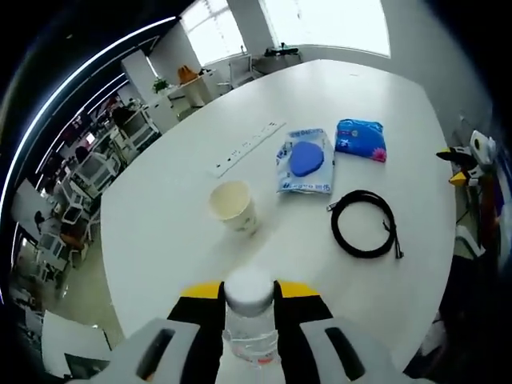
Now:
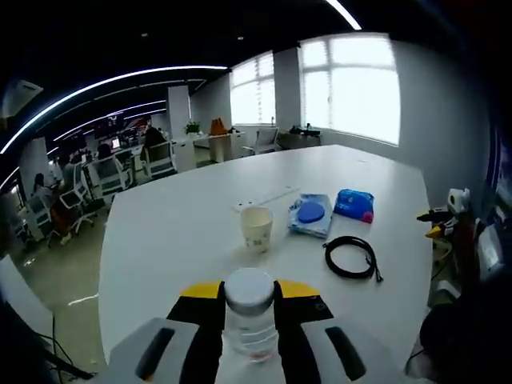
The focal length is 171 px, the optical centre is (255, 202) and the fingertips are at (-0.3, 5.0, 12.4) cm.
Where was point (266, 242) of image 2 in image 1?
[253, 223]
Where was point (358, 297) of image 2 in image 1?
[374, 280]
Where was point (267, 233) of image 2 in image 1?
[250, 214]
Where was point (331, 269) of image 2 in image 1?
[340, 245]
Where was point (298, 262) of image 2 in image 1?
[300, 239]
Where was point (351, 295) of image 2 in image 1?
[366, 279]
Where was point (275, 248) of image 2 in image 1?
[268, 223]
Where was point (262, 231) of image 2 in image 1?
[243, 217]
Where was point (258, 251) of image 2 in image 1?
[246, 234]
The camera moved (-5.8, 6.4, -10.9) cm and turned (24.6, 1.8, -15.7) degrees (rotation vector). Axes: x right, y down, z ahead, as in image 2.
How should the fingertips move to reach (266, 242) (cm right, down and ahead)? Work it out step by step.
Same point in image 1: (253, 223)
Lens distortion: small
Without the rotation = (253, 223) rotated by (-24.6, -1.8, 15.7) degrees = (229, 304)
Disparity in y = 304 - 242 = 62 px
Pixels from centre = 304 - 202 = 102 px
Depth = (focal length · move down - pixels from centre · move ahead) / disparity = (171 · 6.4 - 102 · (-10.9)) / 62 = (1094.4 - (-1111.8)) / 62 = 2206.2 / 62 = 35.6 cm
Right of the camera ≈ 2.5 cm
Down from the camera ≈ 8.3 cm
From the fingertips = (right, down, depth) - fingertips = (2.5, 8.3, 35.6) - (-0.3, 5.0, 12.4) = (2.8, 3.3, 23.2) cm
Between the fingers? no
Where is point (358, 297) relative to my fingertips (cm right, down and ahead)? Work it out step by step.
Same point in image 1: (374, 280)
Lens distortion: too large to triangulate
Depth by eye ≈ 23.4 cm
Right of the camera ≈ 19.0 cm
Down from the camera ≈ 17.2 cm
From the fingertips = (right, down, depth) - fingertips = (19.0, 17.2, 23.4) - (-0.3, 5.0, 12.4) = (19.3, 12.2, 11.0) cm
Between the fingers? no
